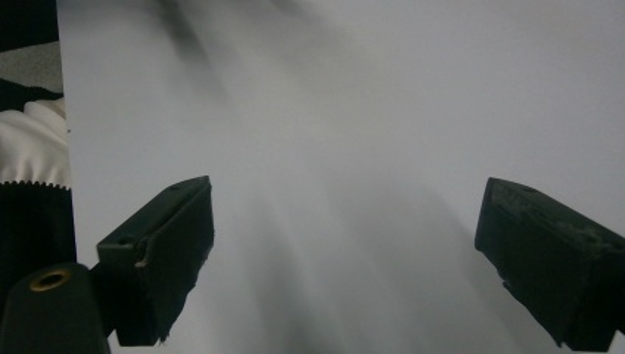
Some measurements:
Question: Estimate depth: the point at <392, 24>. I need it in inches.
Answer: 10.1 in

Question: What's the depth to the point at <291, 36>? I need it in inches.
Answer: 10.0 in

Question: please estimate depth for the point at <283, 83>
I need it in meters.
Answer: 0.220 m

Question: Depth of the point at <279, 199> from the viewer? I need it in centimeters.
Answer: 16.5 cm

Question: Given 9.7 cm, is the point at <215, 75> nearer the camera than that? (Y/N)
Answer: N

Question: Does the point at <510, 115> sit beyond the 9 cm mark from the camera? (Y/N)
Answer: Y

